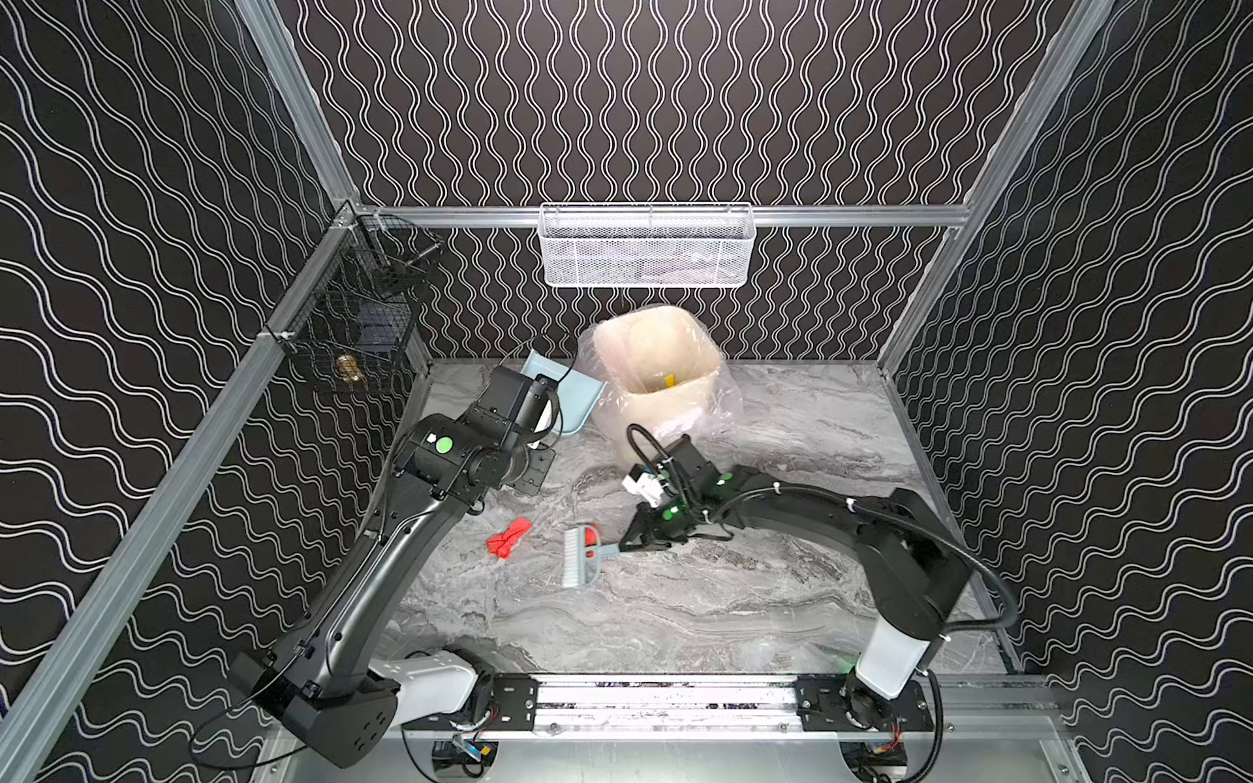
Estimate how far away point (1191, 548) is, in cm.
56.3
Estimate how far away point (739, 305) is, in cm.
114.9
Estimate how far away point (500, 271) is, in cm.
108.0
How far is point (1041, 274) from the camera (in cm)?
79.0
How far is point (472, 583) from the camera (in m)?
0.886
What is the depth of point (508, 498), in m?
0.996
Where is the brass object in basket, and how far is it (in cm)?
(348, 367), 83.2 cm
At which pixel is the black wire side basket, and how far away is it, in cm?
(356, 320), 93.2 cm
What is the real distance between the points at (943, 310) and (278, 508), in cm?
131.7
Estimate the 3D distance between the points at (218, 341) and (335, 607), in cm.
46.1
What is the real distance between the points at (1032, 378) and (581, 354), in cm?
76.2
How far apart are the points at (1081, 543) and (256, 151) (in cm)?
133.4
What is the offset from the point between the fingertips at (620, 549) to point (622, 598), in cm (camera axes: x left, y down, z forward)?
-0.4, 9.7, 3.4
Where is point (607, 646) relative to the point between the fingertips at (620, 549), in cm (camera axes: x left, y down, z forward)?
2.1, 16.1, -1.3
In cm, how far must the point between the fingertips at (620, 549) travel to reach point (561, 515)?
18.6
